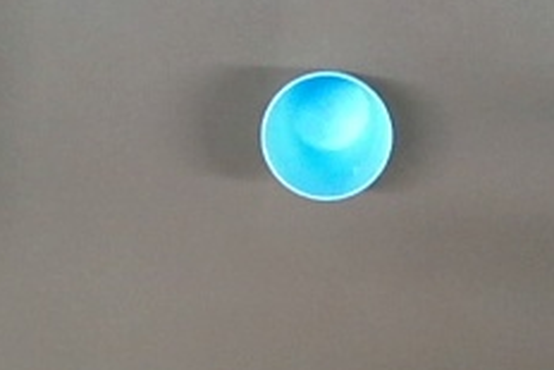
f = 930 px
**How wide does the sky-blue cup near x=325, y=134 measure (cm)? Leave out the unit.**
8.4

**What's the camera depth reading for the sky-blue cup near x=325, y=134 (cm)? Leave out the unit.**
62.2

